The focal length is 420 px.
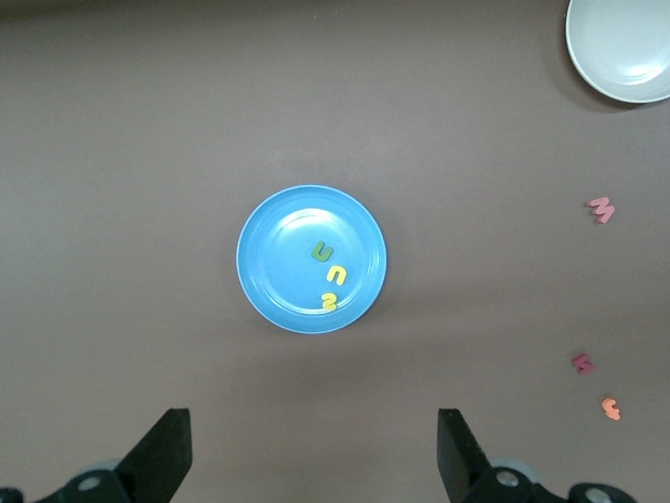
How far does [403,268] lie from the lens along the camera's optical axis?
0.577m

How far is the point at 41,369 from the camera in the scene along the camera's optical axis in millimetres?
596

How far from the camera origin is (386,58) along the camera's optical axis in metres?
0.558

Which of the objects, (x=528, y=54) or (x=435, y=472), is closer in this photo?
(x=528, y=54)

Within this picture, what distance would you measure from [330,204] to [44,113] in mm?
405

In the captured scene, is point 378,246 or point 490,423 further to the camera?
point 490,423

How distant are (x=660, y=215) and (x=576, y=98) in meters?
0.200

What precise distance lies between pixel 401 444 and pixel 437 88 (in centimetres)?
49.8

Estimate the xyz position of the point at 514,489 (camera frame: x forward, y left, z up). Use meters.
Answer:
(0.098, -0.043, -0.057)

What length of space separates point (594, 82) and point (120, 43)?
0.628 m

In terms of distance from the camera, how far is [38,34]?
1.850ft

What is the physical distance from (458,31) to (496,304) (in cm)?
37.1

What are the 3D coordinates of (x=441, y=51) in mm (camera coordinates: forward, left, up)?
(556, -141, 266)

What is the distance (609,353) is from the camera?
0.580 metres

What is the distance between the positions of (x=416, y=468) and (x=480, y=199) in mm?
395

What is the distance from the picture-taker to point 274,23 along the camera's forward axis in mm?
557

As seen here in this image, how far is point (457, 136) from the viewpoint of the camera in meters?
0.564

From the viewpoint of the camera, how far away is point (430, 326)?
0.582 metres

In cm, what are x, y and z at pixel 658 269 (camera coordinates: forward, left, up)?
(57.1, -45.1, -2.6)

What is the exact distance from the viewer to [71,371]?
1.952 ft
